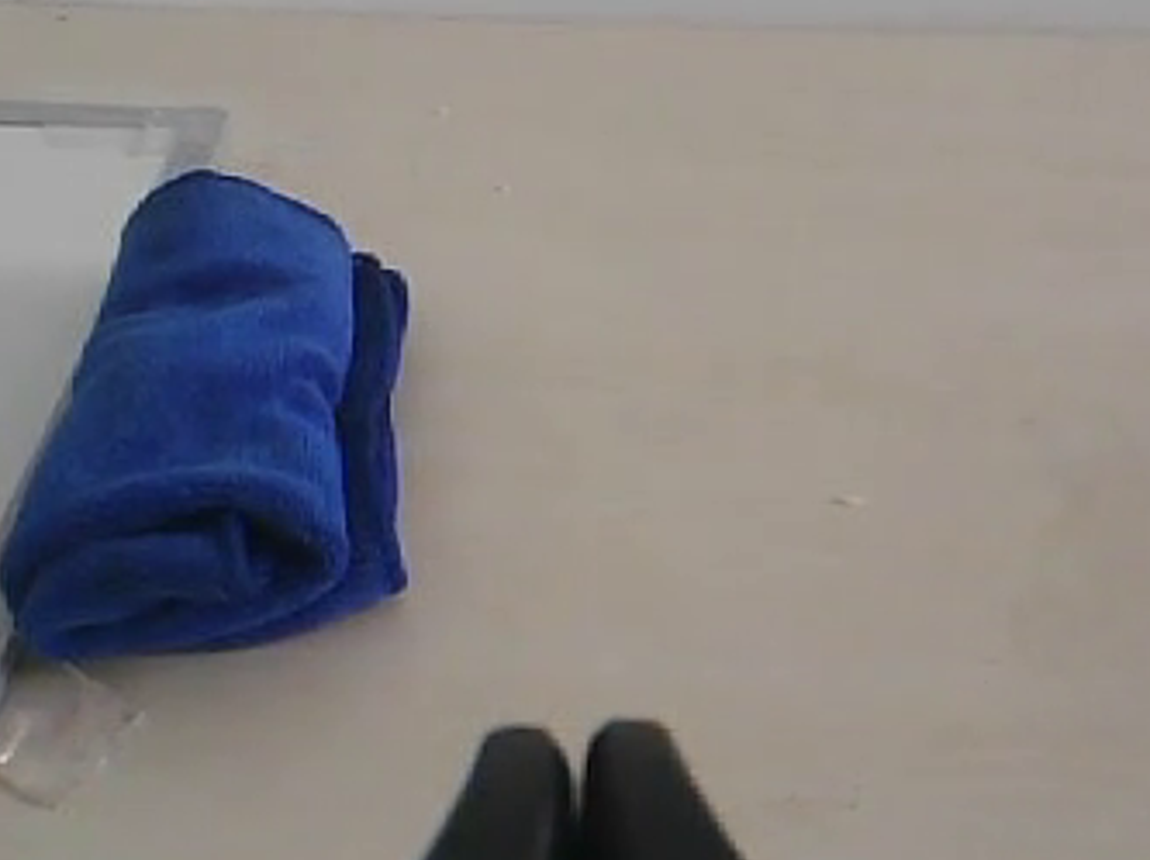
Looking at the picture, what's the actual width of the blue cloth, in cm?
7.7
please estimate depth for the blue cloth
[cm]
37.1
